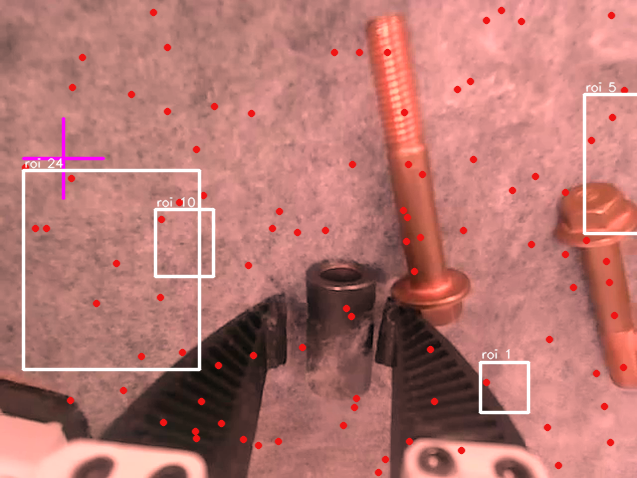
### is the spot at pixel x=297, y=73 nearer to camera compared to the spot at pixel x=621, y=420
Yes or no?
yes

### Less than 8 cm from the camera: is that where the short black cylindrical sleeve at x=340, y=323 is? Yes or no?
no

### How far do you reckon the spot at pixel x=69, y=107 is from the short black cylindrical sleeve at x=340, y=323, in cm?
8.3 cm

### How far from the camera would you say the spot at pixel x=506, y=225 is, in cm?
13.3 cm

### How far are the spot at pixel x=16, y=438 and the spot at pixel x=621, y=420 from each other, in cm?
19.9 cm

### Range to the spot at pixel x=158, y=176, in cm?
11.4 cm

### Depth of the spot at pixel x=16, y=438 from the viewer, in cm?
11.9 cm

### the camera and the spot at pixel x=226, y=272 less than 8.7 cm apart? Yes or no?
no

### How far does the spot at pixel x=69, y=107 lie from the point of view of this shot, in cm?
10.6 cm

